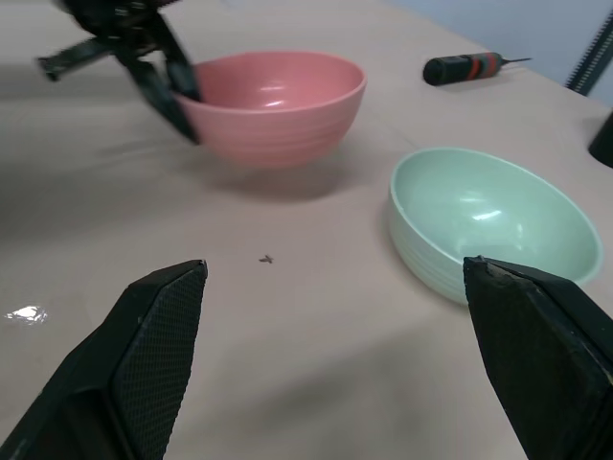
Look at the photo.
Question: Give the pixel coordinates of the green bowl.
Answer: (493,221)

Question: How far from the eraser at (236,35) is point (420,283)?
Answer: can't see any eraser

Question: Depth of the pink bowl from the viewer?
Answer: 32.7 centimetres

Question: Please tell me the depth of point (522,271) as seen from the camera.
Answer: 8.0 centimetres

Question: Which one is less deep in the scene, point (558,229) or point (506,393)?
Answer: point (506,393)

